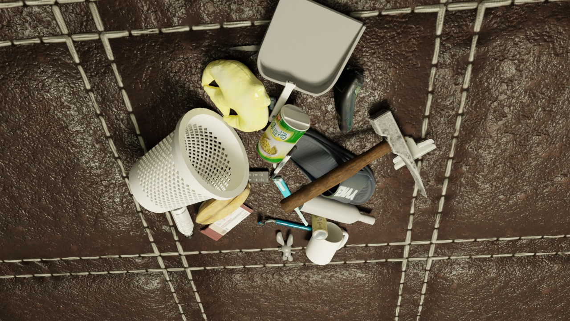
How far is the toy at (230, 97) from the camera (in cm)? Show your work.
Edges: (215, 60), (261, 129)
Physical span across the line of sight ≈ 16.5 cm
Span in the image = √((261 − 215)² + (129 − 60)²) = 83 px
Focal length ≈ 410 px
Distance = focal length × physical span / span in the image = 410 × 16.5 / 83 = 81.5 cm
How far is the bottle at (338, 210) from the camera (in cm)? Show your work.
Edges: (304, 203), (374, 222)
Physical span across the line of sight ≈ 18.2 cm
Span in the image = √((374 − 304)² + (222 − 203)²) = 73 px
Distance = focal length × physical span / span in the image = 410 × 18.2 / 73 = 102.2 cm
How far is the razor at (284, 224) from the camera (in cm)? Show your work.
Edges: (258, 222), (311, 228)
Physical span across the line of sight ≈ 14.2 cm
Span in the image = √((311 − 258)² + (228 − 222)²) = 53 px
Distance = focal length × physical span / span in the image = 410 × 14.2 / 53 = 109.8 cm
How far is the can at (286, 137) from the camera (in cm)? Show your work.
Edges: (302, 109), (261, 158)
Physical span across the line of sight ≈ 13.0 cm
Span in the image = √((302 − 261)² + (158 − 109)²) = 64 px
Distance = focal length × physical span / span in the image = 410 × 13.0 / 64 = 83.3 cm
